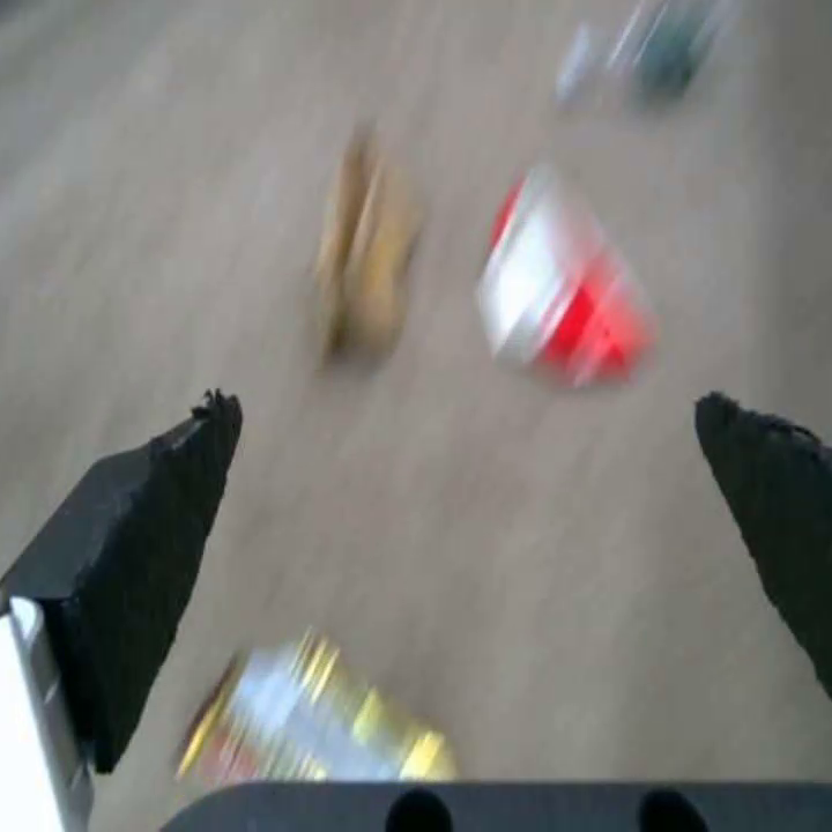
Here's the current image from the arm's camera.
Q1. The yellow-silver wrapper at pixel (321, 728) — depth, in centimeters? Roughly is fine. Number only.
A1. 32

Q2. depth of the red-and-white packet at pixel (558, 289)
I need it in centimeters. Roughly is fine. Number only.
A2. 44

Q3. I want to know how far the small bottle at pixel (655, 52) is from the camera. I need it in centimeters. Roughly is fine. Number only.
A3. 60

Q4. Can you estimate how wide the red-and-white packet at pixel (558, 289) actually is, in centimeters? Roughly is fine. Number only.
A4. 14

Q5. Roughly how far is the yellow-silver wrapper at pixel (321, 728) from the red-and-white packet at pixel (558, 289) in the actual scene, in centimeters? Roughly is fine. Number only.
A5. 29

